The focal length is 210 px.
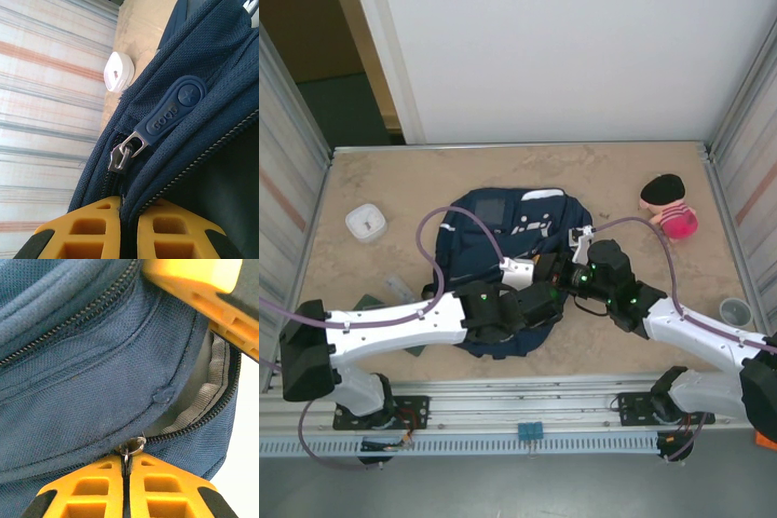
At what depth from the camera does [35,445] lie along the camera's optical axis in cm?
9.2

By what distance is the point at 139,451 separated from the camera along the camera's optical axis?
8.9cm

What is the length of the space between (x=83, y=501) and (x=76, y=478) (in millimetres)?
13

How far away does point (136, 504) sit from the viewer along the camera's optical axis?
57mm

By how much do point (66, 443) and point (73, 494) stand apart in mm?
30

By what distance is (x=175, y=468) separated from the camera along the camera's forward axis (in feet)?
0.249

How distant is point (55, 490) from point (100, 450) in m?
0.026

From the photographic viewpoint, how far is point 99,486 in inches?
2.85

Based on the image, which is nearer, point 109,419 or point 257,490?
point 109,419

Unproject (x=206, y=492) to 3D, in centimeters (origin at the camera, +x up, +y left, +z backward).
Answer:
(-3.0, -2.2, -6.1)

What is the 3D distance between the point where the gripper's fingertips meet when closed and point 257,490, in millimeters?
227

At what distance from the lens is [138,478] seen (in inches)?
2.74

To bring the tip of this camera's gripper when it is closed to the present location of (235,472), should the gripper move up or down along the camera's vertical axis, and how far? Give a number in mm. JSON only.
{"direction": "down", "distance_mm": 64}

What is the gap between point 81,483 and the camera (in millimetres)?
70

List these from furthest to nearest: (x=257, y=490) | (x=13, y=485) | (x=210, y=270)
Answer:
(x=257, y=490)
(x=13, y=485)
(x=210, y=270)

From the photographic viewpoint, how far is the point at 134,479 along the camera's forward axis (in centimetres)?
6.9

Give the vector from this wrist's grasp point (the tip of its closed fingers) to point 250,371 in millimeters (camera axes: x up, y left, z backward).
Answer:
(55, -155, -174)

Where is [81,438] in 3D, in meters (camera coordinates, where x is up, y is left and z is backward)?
(-0.021, 0.020, -0.089)

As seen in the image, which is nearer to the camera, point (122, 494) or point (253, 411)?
point (122, 494)

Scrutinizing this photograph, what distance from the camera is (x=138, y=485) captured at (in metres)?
0.066

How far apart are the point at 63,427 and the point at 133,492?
0.043 m

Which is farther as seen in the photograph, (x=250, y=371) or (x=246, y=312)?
(x=250, y=371)

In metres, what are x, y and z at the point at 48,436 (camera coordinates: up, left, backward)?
(-0.021, 0.035, -0.090)

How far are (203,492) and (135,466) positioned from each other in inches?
1.01

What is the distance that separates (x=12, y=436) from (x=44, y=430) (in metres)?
0.016

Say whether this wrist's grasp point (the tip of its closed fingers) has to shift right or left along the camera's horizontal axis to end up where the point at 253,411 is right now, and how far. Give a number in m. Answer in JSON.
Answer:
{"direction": "right", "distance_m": 0.154}

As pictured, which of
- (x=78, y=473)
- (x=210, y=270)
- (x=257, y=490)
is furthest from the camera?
(x=257, y=490)
